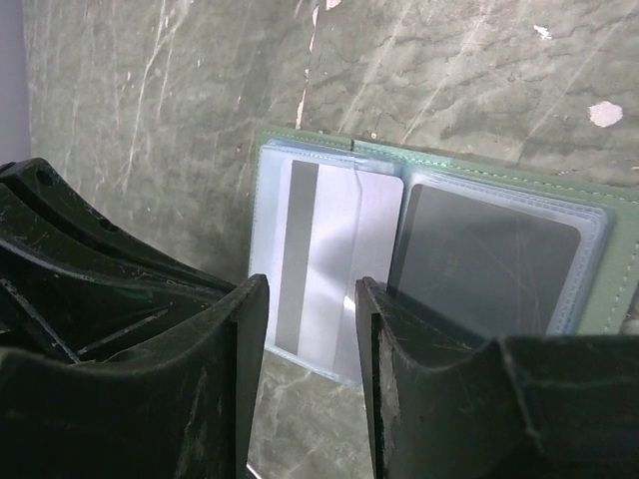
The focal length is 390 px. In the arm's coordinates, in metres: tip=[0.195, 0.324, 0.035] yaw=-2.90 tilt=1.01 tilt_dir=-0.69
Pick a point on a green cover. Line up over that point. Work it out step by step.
Green cover: pixel (617, 274)
Where the gripper would land: (349, 273)
Gap right in the picture ≈ 0.088 m
Gap up in the picture ≈ 0.012 m
Picture right, in the arm's axes = (cos(yaw), sin(yaw)) = (cos(-2.90), sin(-2.90)) = (-0.971, -0.239)
Picture up, in the arm's axes = (-sin(yaw), cos(yaw)) = (0.239, -0.971)
Move = gap right × picture right + gap up × picture up = 0.088 × (-0.971, -0.239) + 0.012 × (0.239, -0.971) = (-0.083, -0.033) m
Goal = tip + move = (0.195, 0.324) + (-0.083, -0.033) = (0.112, 0.291) m
Length of the move = √((-0.083)² + (-0.033)²) = 0.089 m
Lined up before moving (within 0.02 m)? 0.089 ≥ 0.02, so no
